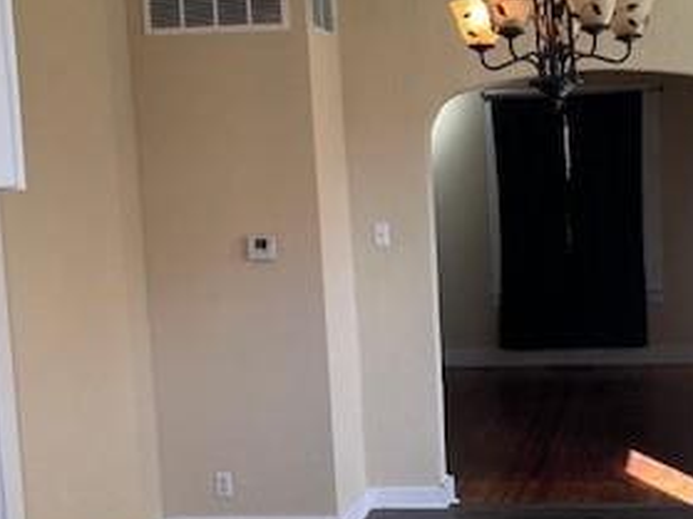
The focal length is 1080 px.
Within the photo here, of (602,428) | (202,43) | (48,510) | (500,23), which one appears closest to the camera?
(500,23)

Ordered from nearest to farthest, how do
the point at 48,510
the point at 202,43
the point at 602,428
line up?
1. the point at 48,510
2. the point at 202,43
3. the point at 602,428

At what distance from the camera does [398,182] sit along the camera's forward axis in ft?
16.9

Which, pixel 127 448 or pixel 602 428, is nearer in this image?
pixel 127 448

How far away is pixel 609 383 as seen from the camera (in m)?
8.19

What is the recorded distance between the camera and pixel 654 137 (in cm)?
868

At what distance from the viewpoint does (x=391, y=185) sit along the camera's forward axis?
16.9 feet

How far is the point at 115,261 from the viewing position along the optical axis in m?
4.75

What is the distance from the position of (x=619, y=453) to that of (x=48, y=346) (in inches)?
131

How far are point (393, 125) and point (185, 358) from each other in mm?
1426

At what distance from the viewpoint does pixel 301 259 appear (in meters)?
4.81

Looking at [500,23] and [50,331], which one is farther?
[50,331]

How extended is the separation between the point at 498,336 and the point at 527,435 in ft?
8.82

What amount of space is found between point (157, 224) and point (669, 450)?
122 inches

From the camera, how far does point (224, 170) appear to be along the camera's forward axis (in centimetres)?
487

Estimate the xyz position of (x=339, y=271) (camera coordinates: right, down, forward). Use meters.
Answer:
(-0.03, 0.06, 5.01)

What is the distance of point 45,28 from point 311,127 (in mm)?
1097

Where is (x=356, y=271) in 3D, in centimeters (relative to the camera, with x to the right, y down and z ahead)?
(6, 6, 523)

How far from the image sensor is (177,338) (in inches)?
196

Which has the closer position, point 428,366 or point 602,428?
point 428,366

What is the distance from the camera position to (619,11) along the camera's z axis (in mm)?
3233

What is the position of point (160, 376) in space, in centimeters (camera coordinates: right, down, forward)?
(-81, 52, 500)

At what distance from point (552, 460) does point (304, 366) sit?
1878 millimetres
